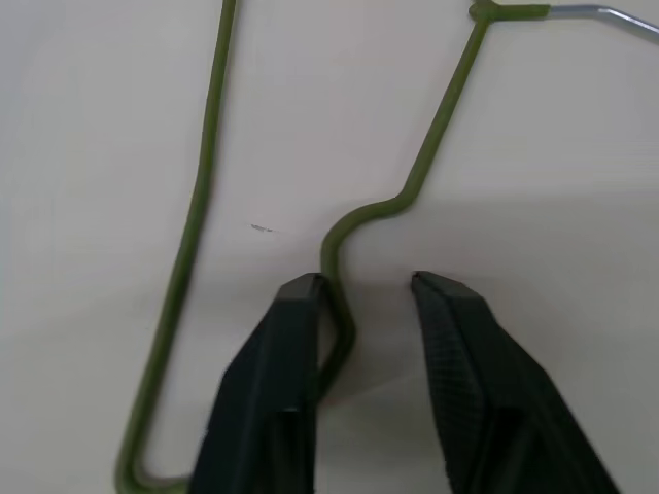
* **point (515, 254) depth value (inches):** 4.0
* **larger camera distance point (236, 46) or point (501, 270):** point (236, 46)
* **real distance point (515, 254) to point (236, 46) (inches):** 3.9
* **nearer item, point (450, 22) vs point (409, 337):** point (409, 337)
* **camera depth of point (220, 411) (inches):** 2.4
